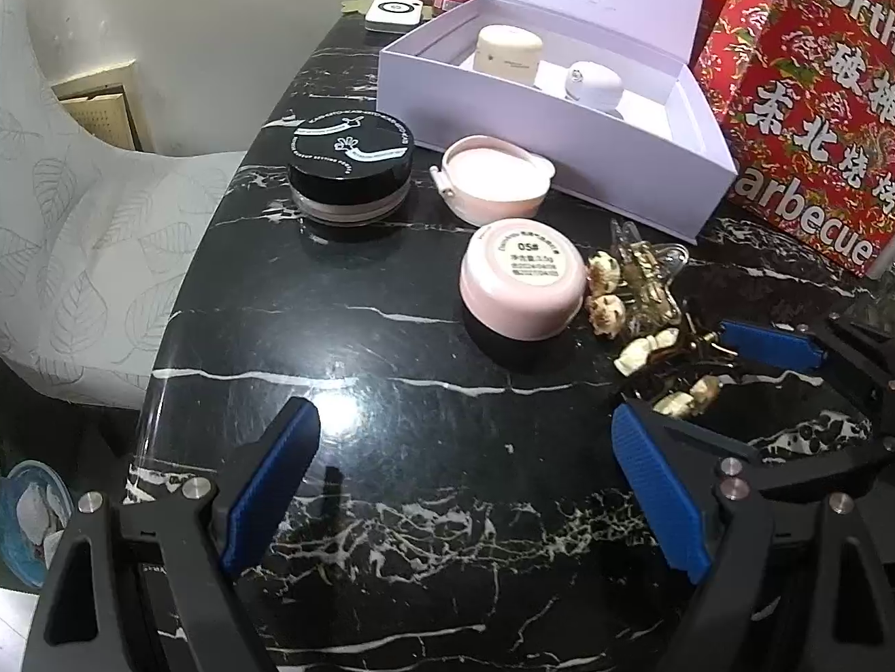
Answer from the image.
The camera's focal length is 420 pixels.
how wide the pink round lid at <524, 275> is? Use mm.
49 millimetres
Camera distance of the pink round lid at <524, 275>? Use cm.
15.6 centimetres
